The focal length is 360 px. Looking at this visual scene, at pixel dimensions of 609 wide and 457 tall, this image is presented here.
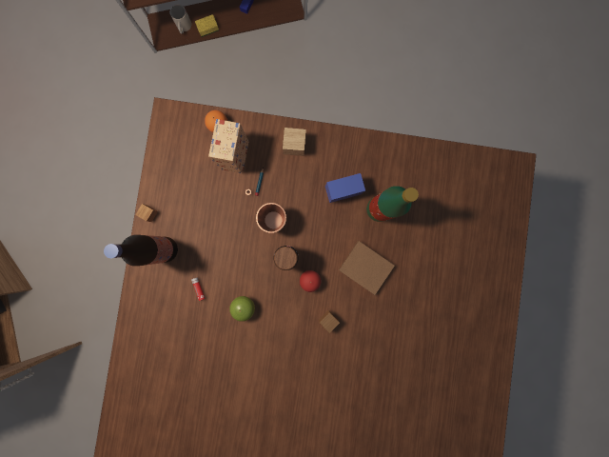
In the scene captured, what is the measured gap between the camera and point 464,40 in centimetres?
180.6

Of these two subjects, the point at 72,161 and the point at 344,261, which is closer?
the point at 344,261

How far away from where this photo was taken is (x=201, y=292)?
3.356 feet

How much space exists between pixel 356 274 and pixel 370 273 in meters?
0.042

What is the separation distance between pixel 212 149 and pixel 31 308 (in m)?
1.458

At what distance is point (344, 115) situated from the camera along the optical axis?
1775 millimetres

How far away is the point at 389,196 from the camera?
0.846 meters

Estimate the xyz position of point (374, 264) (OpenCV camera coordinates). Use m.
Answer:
(0.203, 0.104, 1.032)

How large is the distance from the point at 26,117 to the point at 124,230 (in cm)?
74.0

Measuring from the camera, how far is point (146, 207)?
1.011m

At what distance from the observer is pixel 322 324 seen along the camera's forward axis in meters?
1.000

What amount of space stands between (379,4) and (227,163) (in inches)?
56.02

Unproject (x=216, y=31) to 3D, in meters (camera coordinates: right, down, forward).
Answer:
(-0.439, -0.979, 1.772)

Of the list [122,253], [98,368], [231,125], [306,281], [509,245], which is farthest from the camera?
[98,368]

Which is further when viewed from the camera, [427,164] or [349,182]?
[427,164]

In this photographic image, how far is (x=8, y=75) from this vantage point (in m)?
1.751

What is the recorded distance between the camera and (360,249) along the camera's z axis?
1.033 m
